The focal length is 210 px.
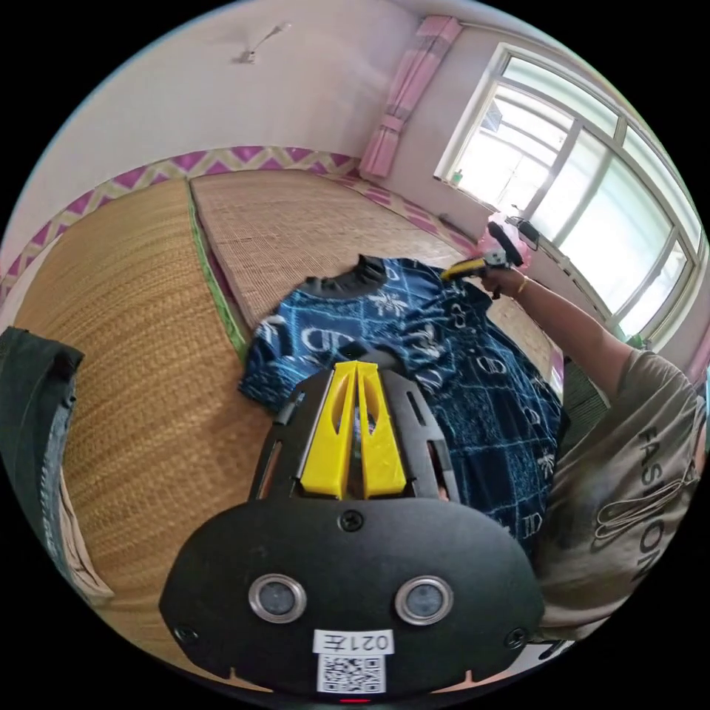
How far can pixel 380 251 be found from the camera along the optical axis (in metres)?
0.73

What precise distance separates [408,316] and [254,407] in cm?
40.2

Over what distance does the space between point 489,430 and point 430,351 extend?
8.85 inches

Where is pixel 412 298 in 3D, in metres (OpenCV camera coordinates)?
(0.157, -0.183, 0.568)

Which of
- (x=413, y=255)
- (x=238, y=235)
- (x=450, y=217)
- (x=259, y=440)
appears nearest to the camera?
(x=259, y=440)

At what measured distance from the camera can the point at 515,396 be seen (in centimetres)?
46.5

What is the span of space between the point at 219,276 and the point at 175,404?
1.091 feet

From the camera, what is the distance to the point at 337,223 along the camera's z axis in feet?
2.61

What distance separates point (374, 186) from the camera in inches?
69.58

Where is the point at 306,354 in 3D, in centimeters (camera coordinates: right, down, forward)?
(-8.8, -1.3, 35.2)

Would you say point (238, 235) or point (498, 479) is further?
point (238, 235)

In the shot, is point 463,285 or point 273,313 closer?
point 273,313

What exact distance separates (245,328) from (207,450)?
235 mm

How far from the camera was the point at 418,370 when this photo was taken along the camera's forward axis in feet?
1.35

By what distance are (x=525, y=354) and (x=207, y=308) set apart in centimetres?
101.8

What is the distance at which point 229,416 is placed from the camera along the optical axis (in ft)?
0.92

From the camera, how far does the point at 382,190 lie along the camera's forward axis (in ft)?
5.61

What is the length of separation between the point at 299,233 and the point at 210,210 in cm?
48.4

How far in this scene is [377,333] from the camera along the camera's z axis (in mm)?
444

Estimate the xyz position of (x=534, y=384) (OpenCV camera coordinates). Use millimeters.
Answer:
(622, 77, 571)

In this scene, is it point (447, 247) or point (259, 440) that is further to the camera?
point (447, 247)

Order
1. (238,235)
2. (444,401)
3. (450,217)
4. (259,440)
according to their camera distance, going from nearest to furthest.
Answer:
(259,440) → (444,401) → (238,235) → (450,217)

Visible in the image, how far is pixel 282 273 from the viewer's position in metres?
0.50
